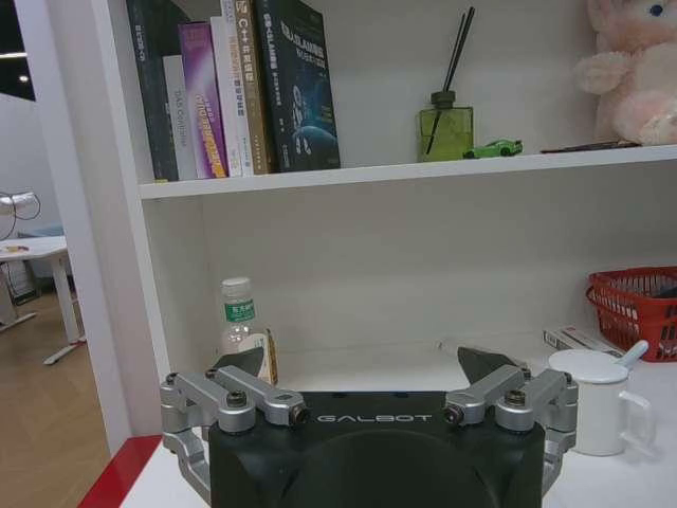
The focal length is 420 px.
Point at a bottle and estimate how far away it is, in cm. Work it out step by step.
Pixel: (445, 126)
Opposite edges: (419, 126), (473, 126)
Apparent size = 473 - 419 = 54 px
Physical size: about 9.0 cm
Distance from the camera = focal length * physical size / apparent size = 420 * 9.0 / 54 = 70.0 cm
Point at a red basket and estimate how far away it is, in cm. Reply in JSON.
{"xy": [633, 314], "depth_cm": 67.4}
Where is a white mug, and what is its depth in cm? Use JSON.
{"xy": [605, 401], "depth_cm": 45.8}
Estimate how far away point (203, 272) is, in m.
0.747
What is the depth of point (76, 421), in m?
2.044
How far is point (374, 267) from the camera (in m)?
0.790
